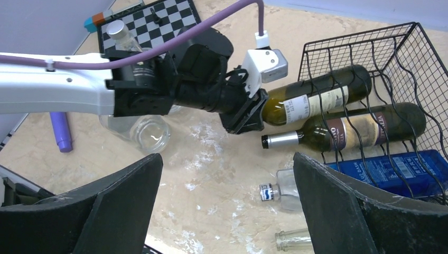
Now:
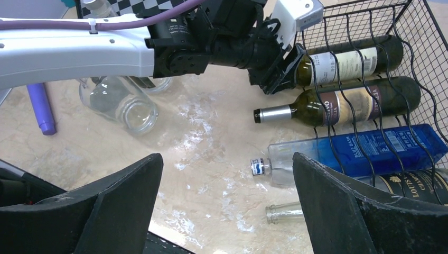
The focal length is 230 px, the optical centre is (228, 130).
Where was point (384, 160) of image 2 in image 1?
[393, 186]
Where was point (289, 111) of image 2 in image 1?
[296, 137]
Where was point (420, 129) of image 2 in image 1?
[428, 155]
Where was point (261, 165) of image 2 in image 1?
[270, 191]
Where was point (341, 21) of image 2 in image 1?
[344, 50]
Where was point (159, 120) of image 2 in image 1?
[172, 140]
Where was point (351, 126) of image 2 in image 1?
[358, 151]
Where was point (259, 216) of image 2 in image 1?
[268, 239]
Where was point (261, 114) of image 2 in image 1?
[268, 140]
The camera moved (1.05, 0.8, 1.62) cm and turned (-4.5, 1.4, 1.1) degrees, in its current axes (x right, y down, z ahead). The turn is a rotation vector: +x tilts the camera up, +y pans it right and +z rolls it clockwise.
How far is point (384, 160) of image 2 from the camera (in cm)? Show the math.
Same point in image 1: (393, 186)
Lens distortion: small
Corrected for the turn = (393, 186) rotated by (4.5, -1.4, -1.1) degrees = (383, 163)
Parallax in y = 163 - 160 = 3 px, too small to triangulate
Estimated depth: about 35.8 cm
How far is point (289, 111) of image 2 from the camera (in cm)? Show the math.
Same point in image 1: (296, 137)
Lens distortion: small
Corrected for the turn = (296, 137) rotated by (4.5, -1.4, -1.1) degrees = (290, 118)
Parallax in y = 118 - 111 = 7 px, too small to triangulate
Estimated depth: about 42.6 cm
